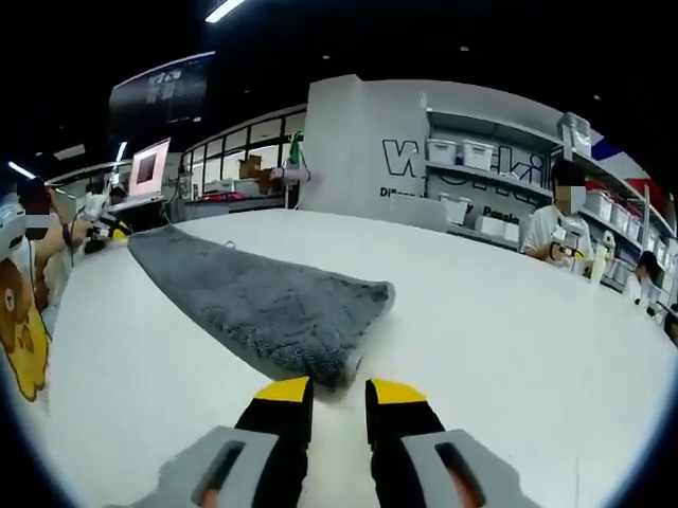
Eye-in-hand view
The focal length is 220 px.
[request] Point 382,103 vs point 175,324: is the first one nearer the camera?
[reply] No.
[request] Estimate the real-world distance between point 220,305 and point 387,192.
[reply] 106.5 in.
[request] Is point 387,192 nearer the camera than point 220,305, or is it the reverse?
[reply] Point 220,305.
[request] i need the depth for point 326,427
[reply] 4.5 in.
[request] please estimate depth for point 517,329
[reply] 8.6 in.
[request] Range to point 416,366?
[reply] 6.7 in.
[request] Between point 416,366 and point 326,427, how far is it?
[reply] 3.7 in.
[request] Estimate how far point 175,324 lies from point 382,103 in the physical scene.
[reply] 121.8 in.
